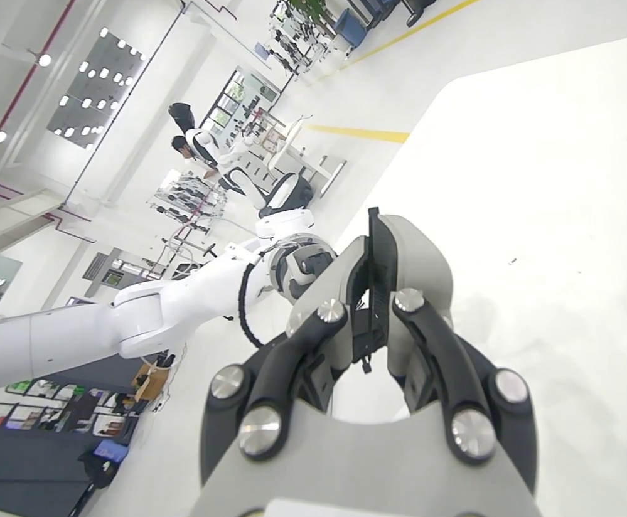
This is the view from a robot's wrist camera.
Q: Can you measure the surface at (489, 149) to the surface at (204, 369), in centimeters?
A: 363.2 cm
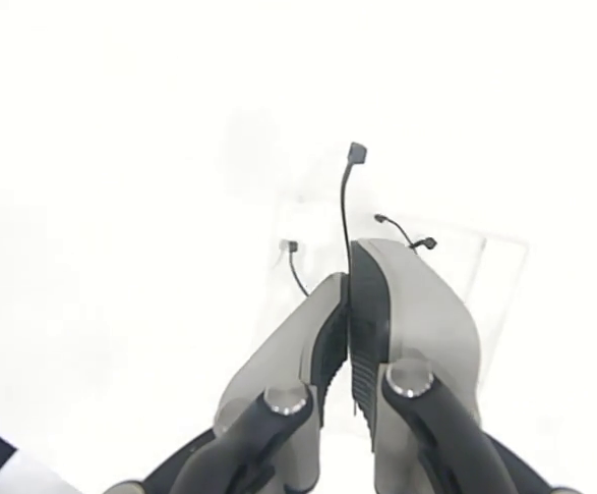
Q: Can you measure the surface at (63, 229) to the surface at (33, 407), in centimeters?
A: 9.9 cm
